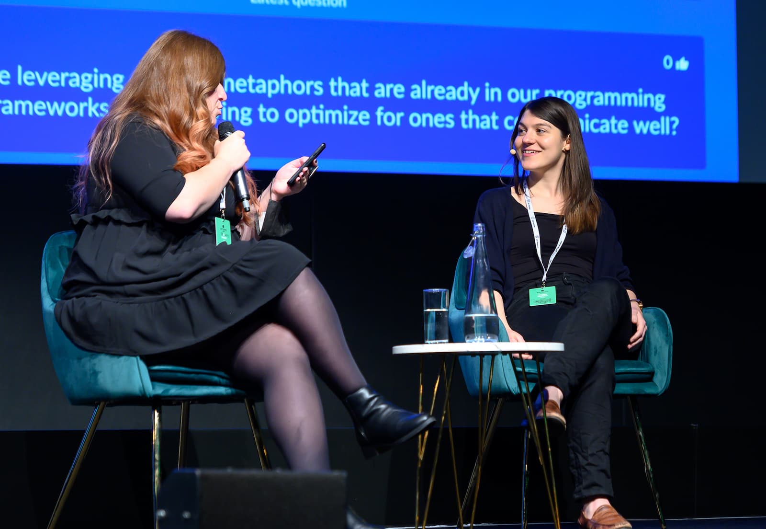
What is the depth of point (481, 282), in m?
4.328
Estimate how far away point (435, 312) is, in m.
4.457
